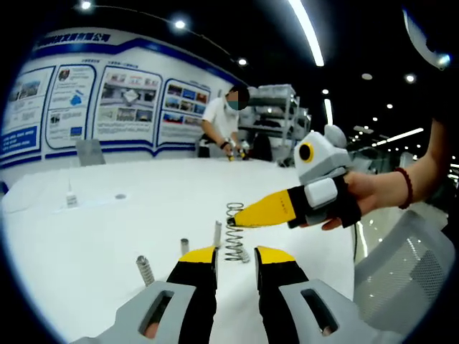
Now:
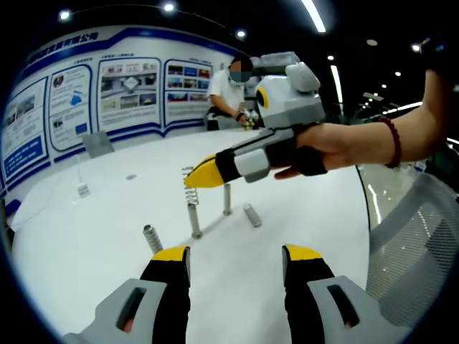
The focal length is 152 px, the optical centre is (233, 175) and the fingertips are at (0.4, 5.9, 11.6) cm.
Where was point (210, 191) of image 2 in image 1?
[200, 225]
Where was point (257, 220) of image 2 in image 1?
[245, 256]
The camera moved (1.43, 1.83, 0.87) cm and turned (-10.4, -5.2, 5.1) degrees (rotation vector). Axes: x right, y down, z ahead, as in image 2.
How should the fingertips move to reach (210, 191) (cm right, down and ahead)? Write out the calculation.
In image 1: (200, 225)
Lens distortion: small
Corrected for the turn = (200, 225) rotated by (10.4, 5.2, -5.1) degrees = (218, 197)
Shift in x = 218 - 210 = 8 px, too small to triangulate
Estimated depth ~ 34.8 cm
Right of the camera = (x - centre x) * depth / focal length = (210 - 233) * 34.8 / 152 = -5.3 cm
Down from the camera = (y - centre y) * depth / focal length = (191 - 175) * 34.8 / 152 = 3.7 cm
Offset = (right, down, depth) - fingertips = (-5.3, 3.7, 34.8) - (0.4, 5.9, 11.6) = (-5.7, -2.2, 23.2) cm
Between the fingers? no
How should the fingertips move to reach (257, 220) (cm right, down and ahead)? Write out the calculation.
In image 1: (245, 256)
Lens distortion: small
Corrected for the turn = (245, 256) rotated by (10.4, 5.2, -5.1) degrees = (263, 222)
Shift in x = 263 - 257 = 6 px, too small to triangulate
Estimated depth ~ 24.3 cm
Right of the camera ~ 4.0 cm
Down from the camera ~ 7.5 cm
Offset = (right, down, depth) - fingertips = (4.0, 7.5, 24.3) - (0.4, 5.9, 11.6) = (3.6, 1.6, 12.7) cm
Between the fingers? no
